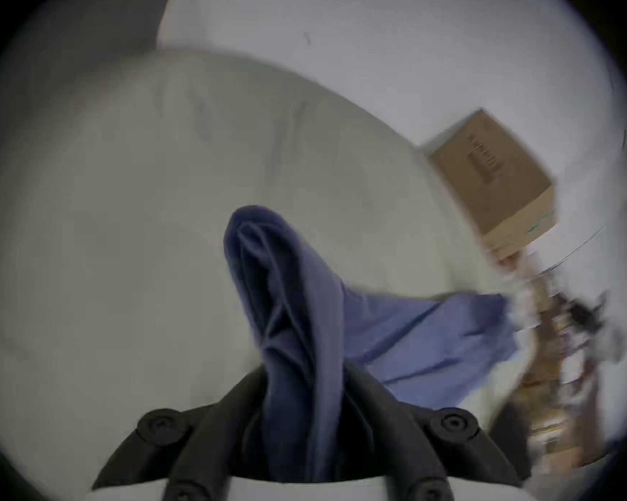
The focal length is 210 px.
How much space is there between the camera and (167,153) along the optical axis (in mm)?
189

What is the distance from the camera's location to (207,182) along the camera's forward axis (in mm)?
199

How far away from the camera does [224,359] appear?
5.17 inches

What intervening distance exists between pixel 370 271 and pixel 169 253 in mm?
216

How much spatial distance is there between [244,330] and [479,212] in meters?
1.087

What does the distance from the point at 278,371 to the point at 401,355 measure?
0.600 feet

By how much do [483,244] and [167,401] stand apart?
98.0 centimetres

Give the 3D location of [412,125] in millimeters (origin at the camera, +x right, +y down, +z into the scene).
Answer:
(533, -676, 893)

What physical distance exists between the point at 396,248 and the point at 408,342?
0.142 meters

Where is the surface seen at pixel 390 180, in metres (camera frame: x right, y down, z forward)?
(0.176, -0.160, 0.429)

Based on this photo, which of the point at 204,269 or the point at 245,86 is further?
the point at 245,86

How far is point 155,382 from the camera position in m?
0.098

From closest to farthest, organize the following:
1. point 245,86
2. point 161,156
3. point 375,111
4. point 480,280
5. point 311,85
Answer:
point 161,156 < point 245,86 < point 480,280 < point 311,85 < point 375,111

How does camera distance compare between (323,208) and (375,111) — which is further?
(375,111)

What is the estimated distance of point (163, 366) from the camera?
0.107 metres

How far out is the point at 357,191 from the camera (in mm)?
326

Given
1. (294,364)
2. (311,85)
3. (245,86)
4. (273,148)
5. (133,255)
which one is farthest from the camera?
(311,85)

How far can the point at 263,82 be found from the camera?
43.6 centimetres

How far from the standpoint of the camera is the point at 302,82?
1.997 feet

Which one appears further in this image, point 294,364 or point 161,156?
point 161,156

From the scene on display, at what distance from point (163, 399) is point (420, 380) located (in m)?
0.263

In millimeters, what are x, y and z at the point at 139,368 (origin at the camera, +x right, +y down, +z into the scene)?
(-127, 86, 97)

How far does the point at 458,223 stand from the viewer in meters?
0.558
